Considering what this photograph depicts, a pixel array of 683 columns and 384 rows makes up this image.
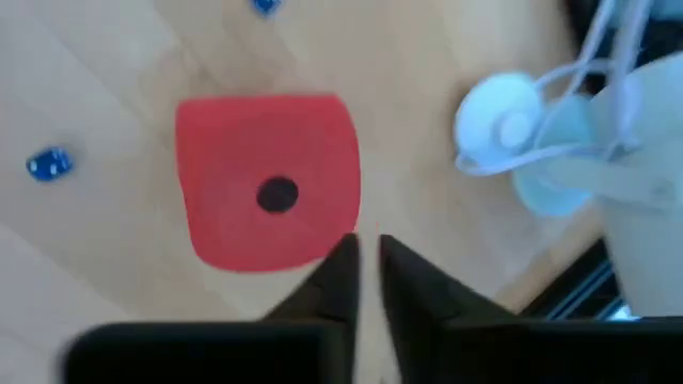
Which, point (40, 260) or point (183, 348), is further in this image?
point (40, 260)

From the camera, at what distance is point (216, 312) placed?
0.800ft

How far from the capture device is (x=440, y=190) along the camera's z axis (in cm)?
27.7

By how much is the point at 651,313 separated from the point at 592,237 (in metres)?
0.18

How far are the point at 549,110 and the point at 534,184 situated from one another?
62mm

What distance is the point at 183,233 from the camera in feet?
0.73

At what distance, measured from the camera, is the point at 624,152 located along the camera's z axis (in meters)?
0.21

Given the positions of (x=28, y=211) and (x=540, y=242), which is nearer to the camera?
(x=28, y=211)

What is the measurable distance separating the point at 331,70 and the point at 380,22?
4.6 centimetres

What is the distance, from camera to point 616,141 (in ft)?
0.69

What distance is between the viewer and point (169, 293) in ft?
0.75

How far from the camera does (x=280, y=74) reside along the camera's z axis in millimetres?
215

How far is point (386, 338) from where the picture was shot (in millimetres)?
301

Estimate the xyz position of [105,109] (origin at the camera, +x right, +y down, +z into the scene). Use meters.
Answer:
(-0.130, -0.045, 0.191)

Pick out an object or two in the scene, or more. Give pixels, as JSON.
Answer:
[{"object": "red die", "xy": [267, 175]}]

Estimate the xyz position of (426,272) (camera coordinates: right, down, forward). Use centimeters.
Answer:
(2.0, 1.9, 7.8)

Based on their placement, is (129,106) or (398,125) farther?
(398,125)

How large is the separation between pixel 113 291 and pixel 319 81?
7.39 inches
